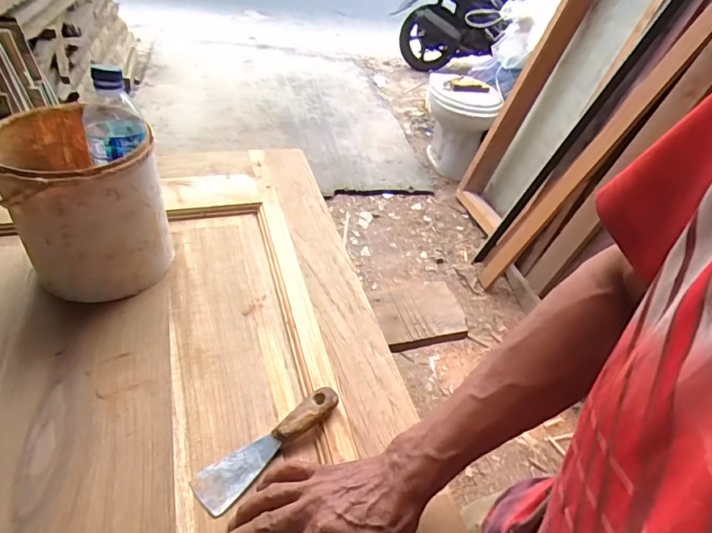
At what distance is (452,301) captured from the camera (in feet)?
2.387

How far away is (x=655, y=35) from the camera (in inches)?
63.51

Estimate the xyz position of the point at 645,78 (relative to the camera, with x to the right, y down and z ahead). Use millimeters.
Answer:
(902, -585, 1573)

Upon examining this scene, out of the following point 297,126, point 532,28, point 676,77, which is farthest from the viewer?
point 297,126

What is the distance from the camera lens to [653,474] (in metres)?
0.244

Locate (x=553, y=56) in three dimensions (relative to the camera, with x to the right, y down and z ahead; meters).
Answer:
(0.814, -0.865, 2.081)

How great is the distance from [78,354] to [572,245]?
1653mm

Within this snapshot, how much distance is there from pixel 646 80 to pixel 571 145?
27.9 cm

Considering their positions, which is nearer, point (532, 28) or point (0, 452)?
point (0, 452)

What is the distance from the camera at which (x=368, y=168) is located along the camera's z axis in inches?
95.45

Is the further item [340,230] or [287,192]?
[340,230]

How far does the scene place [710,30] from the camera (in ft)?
4.682

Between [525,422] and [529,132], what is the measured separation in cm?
201.1

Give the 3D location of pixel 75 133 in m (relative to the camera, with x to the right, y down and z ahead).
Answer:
(-0.369, -0.174, 0.651)

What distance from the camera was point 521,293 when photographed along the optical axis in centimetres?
187.9

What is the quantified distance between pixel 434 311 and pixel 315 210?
0.844ft

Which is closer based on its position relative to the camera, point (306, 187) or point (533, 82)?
point (306, 187)

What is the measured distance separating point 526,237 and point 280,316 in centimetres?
142.1

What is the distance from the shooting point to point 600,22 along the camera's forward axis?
2.013 m

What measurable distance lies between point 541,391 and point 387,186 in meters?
2.091

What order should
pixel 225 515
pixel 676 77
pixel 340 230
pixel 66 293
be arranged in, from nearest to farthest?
pixel 225 515 < pixel 66 293 < pixel 676 77 < pixel 340 230

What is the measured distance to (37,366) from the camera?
1.778 feet

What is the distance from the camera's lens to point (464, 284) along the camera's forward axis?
1965 mm
